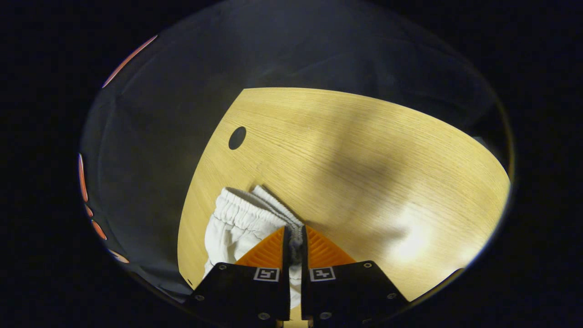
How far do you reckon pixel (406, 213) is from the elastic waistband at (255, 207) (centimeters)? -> 16.2 cm
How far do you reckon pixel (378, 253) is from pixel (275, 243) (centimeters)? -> 10.1 cm
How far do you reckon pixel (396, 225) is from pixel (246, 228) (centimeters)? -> 16.8 cm
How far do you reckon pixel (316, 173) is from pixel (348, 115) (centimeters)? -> 9.4 cm
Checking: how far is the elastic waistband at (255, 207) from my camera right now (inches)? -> 6.2 in
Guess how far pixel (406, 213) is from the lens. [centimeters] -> 9.9 cm
